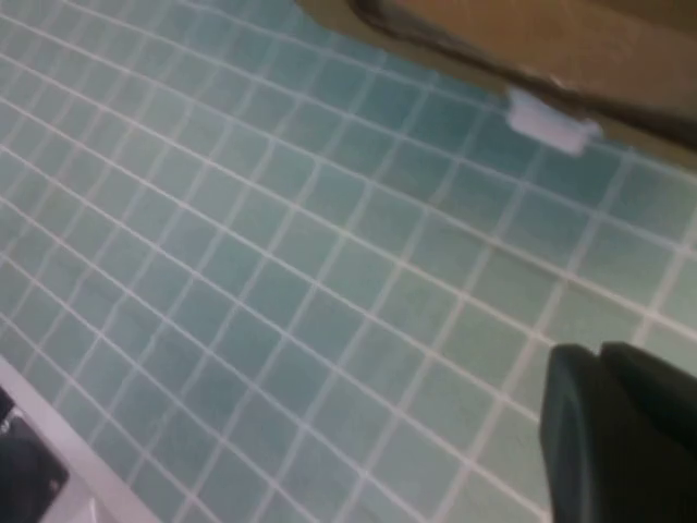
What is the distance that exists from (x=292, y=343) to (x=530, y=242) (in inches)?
6.68

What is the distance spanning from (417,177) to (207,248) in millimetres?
171

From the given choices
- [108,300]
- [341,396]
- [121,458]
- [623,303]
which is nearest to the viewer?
[623,303]

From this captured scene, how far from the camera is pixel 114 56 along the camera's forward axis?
630mm

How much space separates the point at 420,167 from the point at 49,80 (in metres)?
0.415

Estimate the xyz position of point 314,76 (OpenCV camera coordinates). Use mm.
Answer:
(-21, -153, 524)

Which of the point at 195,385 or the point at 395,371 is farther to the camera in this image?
the point at 195,385

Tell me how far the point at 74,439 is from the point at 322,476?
0.201m

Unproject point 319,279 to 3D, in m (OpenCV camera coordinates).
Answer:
(-0.014, 0.008, 0.458)

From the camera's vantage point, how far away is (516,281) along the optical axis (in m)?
0.403

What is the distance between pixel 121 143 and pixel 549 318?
15.68 inches

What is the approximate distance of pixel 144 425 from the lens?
0.470 metres

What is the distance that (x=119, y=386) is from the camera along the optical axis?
49.1 cm

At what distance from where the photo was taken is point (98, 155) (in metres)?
0.591

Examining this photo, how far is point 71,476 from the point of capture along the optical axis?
1.553ft

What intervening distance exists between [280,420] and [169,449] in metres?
0.086

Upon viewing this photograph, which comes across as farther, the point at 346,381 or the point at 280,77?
the point at 280,77

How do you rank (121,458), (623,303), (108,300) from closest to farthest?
(623,303) → (121,458) → (108,300)

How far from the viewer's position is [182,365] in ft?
1.563

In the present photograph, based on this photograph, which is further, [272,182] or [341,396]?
[272,182]

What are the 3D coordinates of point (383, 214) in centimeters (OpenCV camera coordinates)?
(3.0, -3.8, 45.6)

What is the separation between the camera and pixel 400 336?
0.421 m

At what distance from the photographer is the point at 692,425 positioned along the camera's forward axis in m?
0.073
